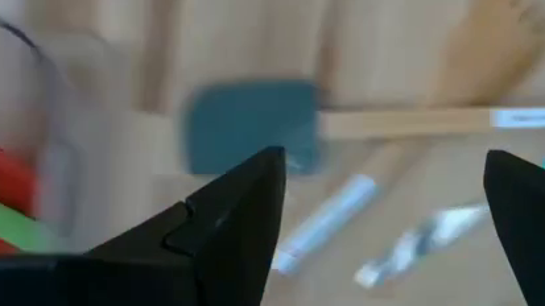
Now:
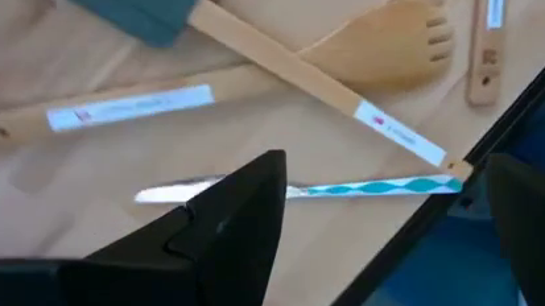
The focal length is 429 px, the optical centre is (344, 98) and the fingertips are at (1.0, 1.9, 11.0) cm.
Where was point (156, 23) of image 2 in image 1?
[298, 156]
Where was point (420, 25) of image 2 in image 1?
[506, 10]
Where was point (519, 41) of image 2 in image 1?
out of view
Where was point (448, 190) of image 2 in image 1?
out of view
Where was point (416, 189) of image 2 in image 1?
out of view
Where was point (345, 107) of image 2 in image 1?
[485, 125]
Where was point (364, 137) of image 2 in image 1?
[515, 136]
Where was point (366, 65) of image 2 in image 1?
[481, 75]
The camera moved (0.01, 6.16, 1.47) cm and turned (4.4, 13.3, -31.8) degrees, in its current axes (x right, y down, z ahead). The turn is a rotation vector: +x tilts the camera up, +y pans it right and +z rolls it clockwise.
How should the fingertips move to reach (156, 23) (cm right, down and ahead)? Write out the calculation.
Same point in image 1: (298, 156)
Lens distortion: small
Without the rotation = (298, 156) rotated by (-4.4, -13.3, 31.8) degrees = (161, 129)
Parallax in y = 129 - 23 = 106 px
Pixels from centre = 129 - 98 = 31 px
Depth = (focal length × move down - pixels from centre × move ahead) / parallax = (429 × 6.16 - 31 × 1.47) / 106 = (2642.64 - 45.57) / 106 = 2597.07 / 106 = 24.5 cm
Right of the camera = (x - centre x) × depth / focal length = (156 - 344) × 24.5 / 429 = -10.7 cm
Down from the camera = (y - centre y) × depth / focal length = (23 - 98) × 24.5 / 429 = -4.3 cm
From the fingertips = (right, down, depth) - fingertips = (-10.7, -4.3, 24.5) - (1.0, 1.9, 11.0) = (-11.7, -6.2, 13.5) cm
Between the fingers? no
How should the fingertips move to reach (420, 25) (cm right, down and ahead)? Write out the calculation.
Same point in image 1: (506, 10)
Lens distortion: small
Without the rotation = (506, 10) rotated by (-4.4, -13.3, 31.8) degrees = (415, 112)
Parallax in y = 112 - 25 = 87 px
Pixels from centre = 112 - 98 = 14 px
Depth = (focal length × move down - pixels from centre × move ahead) / parallax = (429 × 6.16 - 14 × 1.47) / 87 = (2642.64 - 20.58) / 87 = 2622.06 / 87 = 30.1 cm
Right of the camera = (x - centre x) × depth / focal length = (420 - 344) × 30.1 / 429 = 5.3 cm
Down from the camera = (y - centre y) × depth / focal length = (25 - 98) × 30.1 / 429 = -5.1 cm
From the fingertips = (right, down, depth) - fingertips = (5.3, -5.1, 30.1) - (1.0, 1.9, 11.0) = (4.3, -7.0, 19.1) cm
Between the fingers? no
